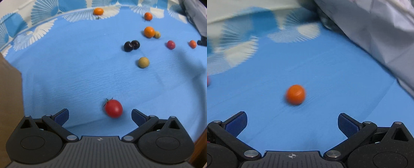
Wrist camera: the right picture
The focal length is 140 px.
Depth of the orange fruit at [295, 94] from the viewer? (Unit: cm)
About 25.4 centimetres.
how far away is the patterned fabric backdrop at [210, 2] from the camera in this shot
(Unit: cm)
About 32.9 centimetres.
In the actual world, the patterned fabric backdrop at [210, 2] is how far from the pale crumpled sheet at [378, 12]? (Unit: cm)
About 56.7 centimetres.
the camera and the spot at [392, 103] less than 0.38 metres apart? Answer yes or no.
Yes.
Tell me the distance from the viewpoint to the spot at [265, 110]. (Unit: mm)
About 246 millimetres.
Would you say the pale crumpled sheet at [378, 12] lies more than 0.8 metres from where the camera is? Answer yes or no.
No.
